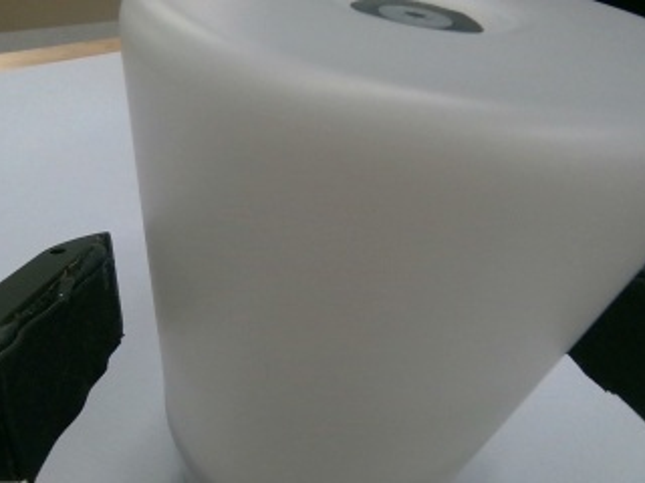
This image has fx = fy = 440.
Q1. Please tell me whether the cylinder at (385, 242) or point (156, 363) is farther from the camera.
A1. point (156, 363)

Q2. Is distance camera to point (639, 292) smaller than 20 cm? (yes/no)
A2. yes

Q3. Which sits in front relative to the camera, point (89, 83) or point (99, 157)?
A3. point (99, 157)

